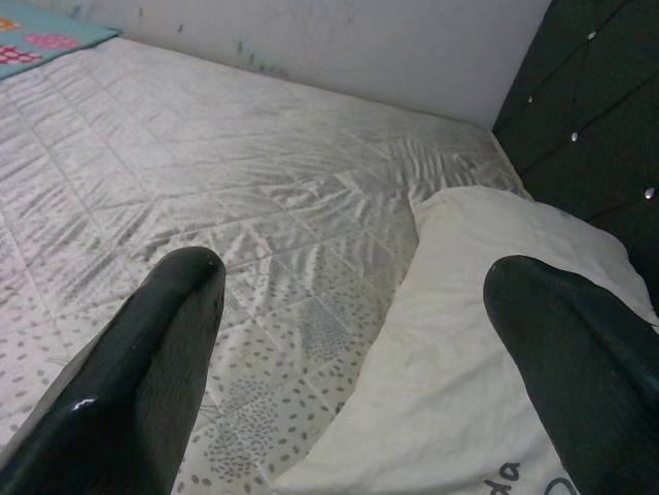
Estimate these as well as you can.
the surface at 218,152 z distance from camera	84.1 centimeters
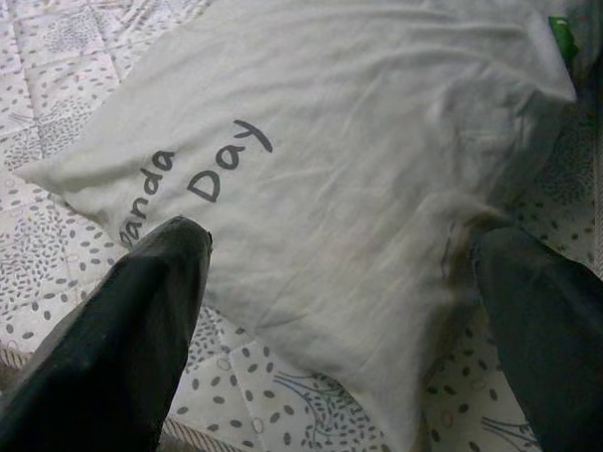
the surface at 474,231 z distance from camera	25.4 centimeters
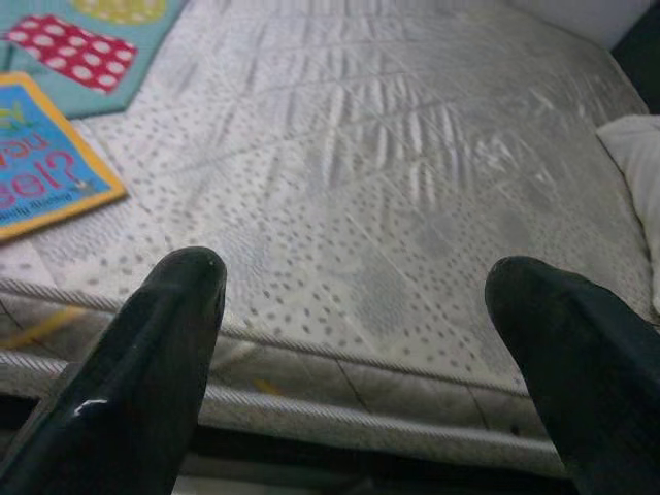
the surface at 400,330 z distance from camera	43.3 centimeters
